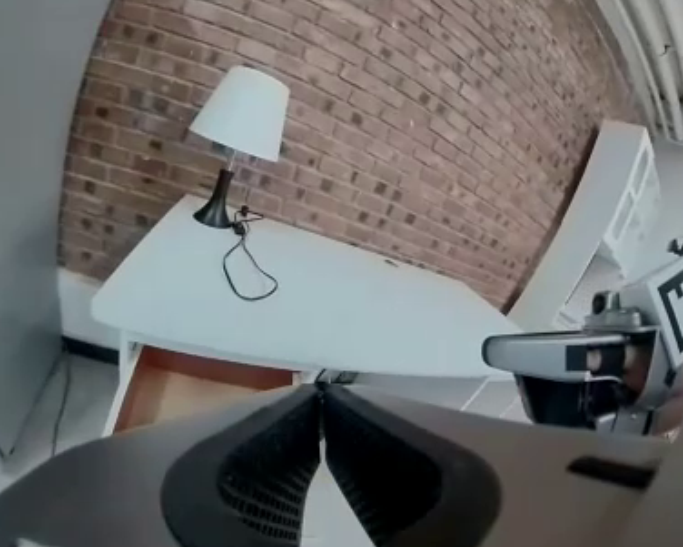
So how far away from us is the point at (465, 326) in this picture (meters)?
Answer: Around 0.773 m
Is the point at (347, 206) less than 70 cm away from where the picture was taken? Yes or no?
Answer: No
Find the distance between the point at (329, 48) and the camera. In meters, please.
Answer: Around 0.674 m
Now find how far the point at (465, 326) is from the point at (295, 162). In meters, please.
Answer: Around 0.715 m
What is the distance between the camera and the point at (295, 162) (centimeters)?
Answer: Around 81.5 cm
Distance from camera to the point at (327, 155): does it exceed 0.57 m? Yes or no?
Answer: Yes
